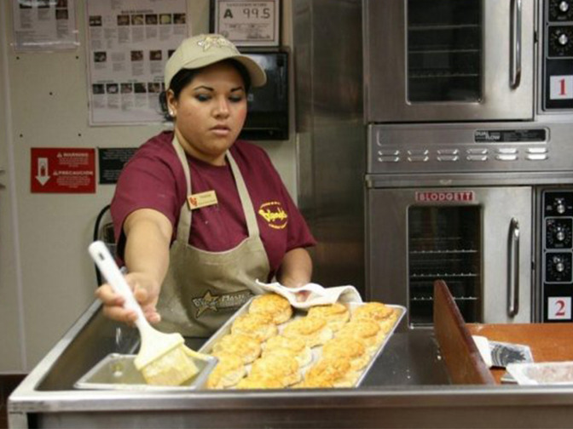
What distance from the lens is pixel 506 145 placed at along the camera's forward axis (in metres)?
2.95

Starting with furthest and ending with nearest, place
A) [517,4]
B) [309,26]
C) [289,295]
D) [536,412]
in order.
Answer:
[309,26] → [517,4] → [289,295] → [536,412]

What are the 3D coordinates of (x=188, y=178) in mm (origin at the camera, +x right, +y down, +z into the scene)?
(-250, -93, 2121)

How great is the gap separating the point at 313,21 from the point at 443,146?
3.04ft

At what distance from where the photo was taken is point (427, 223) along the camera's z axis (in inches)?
120

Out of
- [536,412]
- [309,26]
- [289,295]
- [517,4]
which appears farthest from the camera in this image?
[309,26]

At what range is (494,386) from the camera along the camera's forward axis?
1.15m

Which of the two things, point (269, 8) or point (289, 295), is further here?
point (269, 8)

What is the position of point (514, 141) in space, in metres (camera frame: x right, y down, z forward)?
(0.81, -0.26, 2.95)

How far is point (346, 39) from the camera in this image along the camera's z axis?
3170 mm

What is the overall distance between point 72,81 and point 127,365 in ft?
8.94

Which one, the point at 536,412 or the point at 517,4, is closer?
the point at 536,412

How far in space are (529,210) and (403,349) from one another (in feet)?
4.43

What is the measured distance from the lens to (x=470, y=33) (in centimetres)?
297

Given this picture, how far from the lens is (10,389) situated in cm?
399

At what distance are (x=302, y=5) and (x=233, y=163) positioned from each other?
63.4 inches

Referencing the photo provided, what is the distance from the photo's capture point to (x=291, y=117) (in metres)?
3.81

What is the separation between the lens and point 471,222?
305 centimetres

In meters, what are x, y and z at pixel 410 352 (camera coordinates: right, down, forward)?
(0.27, 0.30, 1.80)

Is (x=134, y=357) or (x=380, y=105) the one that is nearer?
(x=134, y=357)

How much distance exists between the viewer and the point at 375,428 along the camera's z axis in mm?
1153

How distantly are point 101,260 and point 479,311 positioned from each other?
6.80ft

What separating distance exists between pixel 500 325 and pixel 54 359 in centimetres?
120
